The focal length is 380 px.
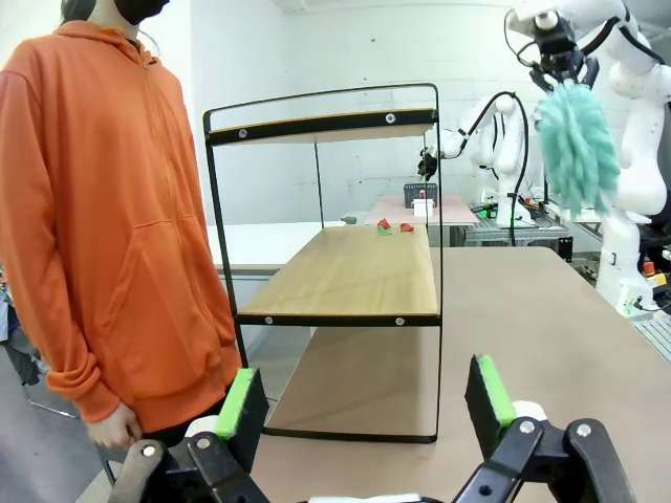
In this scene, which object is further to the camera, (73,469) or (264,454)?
(73,469)

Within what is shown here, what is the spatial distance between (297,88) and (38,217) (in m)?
3.310

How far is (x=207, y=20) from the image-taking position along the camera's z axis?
5.690 feet

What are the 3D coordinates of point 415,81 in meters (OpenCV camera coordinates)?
(0.662, -1.740, 3.135)

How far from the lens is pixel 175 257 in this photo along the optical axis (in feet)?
1.870

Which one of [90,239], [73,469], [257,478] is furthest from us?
[73,469]

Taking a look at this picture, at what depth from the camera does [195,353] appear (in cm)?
58.5

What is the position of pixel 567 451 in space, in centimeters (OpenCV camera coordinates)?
(6.2, 5.0, 8.4)

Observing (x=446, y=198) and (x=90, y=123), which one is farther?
(x=446, y=198)

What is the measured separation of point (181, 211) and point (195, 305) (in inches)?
6.60

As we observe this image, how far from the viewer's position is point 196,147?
1850 millimetres

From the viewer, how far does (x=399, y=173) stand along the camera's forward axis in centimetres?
349.3

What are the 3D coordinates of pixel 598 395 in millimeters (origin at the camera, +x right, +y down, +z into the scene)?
(337, 165, 402)

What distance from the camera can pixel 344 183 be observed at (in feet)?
11.698

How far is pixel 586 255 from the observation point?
10.983 feet

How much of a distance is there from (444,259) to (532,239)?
1119 millimetres

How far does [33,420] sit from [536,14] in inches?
97.82

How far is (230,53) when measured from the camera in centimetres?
205.0

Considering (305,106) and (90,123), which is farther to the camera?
(305,106)

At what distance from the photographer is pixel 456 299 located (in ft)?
2.453

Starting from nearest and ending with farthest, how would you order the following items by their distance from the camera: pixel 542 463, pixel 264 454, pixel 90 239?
pixel 542 463, pixel 264 454, pixel 90 239

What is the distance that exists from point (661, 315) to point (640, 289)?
0.105m

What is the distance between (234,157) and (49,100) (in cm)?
197.6
